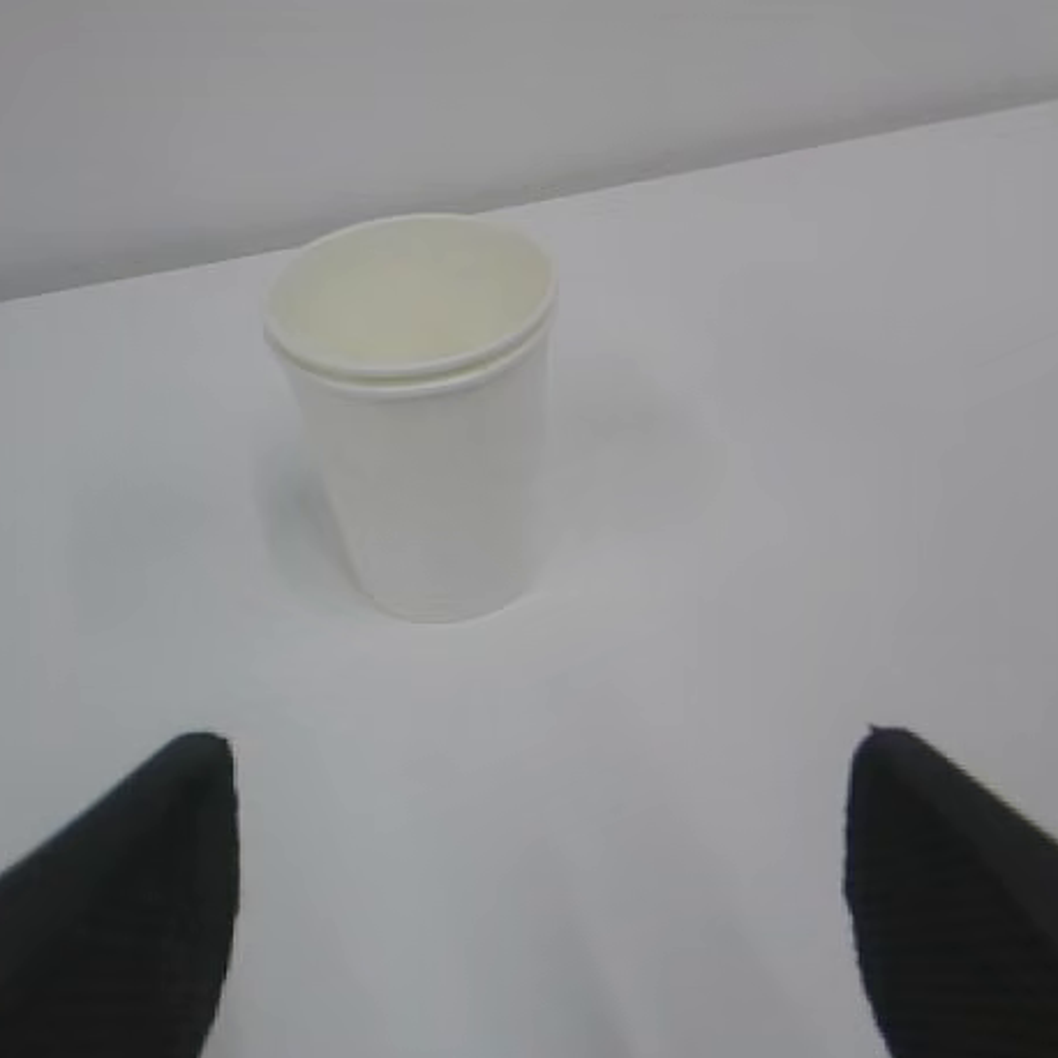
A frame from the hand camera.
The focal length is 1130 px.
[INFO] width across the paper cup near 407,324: 59 mm
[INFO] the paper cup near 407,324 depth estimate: 292 mm
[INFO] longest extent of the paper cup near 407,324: 105 mm
